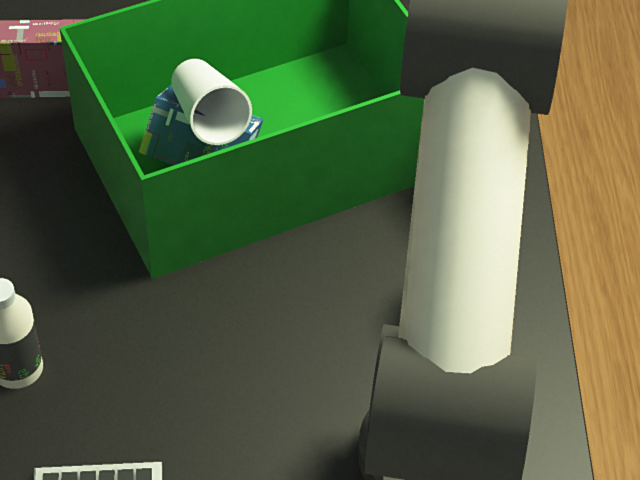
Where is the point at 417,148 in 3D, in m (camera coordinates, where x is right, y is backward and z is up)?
(0.115, -1.766, 0.108)

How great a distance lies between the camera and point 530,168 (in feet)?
6.03

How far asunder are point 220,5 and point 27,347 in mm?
500

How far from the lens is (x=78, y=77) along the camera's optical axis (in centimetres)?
172.8

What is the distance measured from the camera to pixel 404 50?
3.704 feet

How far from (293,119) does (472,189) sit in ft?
2.56

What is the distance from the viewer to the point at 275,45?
75.26 inches

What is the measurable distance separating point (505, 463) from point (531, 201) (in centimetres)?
74.6

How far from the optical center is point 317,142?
1.67m

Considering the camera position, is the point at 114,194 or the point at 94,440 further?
the point at 114,194

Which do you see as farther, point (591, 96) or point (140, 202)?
point (591, 96)

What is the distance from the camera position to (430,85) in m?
1.15

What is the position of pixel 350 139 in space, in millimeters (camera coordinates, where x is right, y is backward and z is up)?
(34, -1697, 114)

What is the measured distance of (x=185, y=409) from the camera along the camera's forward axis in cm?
160.7

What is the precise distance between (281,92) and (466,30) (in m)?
0.81

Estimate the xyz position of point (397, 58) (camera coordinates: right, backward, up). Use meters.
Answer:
(0.094, -1.827, 0.221)

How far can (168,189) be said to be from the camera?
5.310 feet

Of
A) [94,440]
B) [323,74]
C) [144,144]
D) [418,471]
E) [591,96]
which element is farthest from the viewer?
[591,96]

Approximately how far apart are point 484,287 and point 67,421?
63.5 cm

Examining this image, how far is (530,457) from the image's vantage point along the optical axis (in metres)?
1.58

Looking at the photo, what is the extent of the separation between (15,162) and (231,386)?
1.395 feet

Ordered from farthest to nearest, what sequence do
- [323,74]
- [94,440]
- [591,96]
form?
[591,96]
[323,74]
[94,440]
